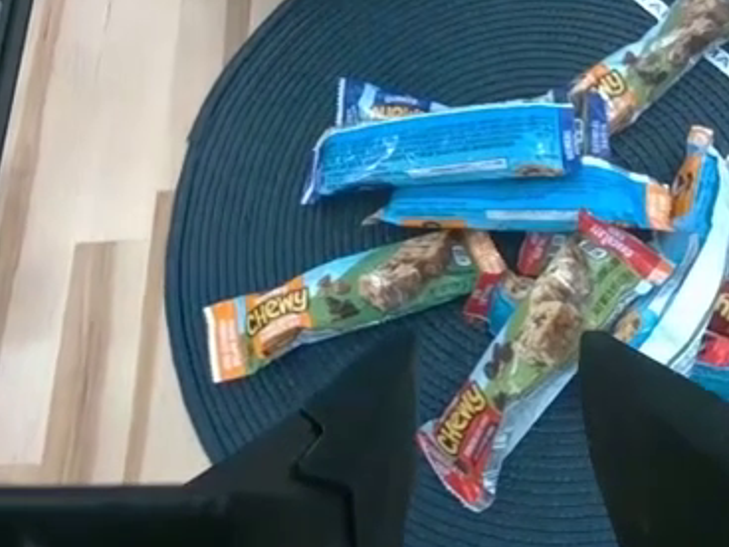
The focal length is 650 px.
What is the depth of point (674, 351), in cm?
23.9
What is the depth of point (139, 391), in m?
0.311
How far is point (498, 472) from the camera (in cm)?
27.1
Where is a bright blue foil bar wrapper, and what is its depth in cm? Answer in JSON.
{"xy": [490, 141], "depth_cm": 27.5}
